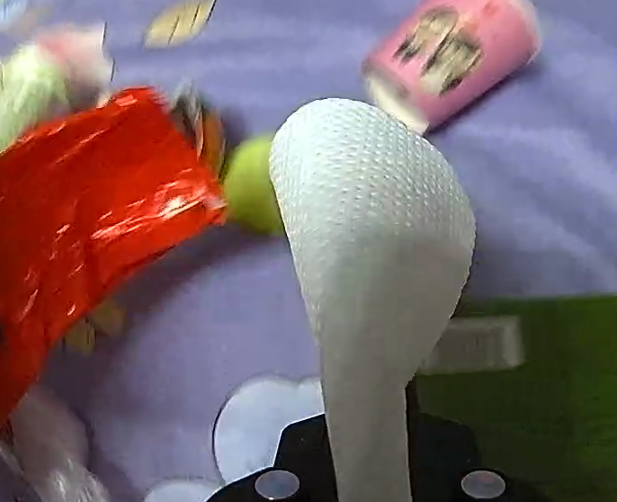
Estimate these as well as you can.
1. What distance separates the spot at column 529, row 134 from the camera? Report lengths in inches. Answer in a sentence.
The camera is 11.5 inches from the spot at column 529, row 134.
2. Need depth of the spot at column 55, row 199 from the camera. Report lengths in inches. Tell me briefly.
About 7.0 inches.
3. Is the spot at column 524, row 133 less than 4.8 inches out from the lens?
no
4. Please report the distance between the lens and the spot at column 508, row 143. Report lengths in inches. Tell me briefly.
11.5 inches or so.
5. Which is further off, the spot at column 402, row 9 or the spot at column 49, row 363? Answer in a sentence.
My answer is the spot at column 402, row 9.
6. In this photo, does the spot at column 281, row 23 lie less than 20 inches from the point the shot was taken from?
yes
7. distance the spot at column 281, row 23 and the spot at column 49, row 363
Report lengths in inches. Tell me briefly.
Somewhere around 9.8 inches.
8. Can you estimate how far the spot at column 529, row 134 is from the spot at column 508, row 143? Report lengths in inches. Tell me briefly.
Roughly 0.6 inches.
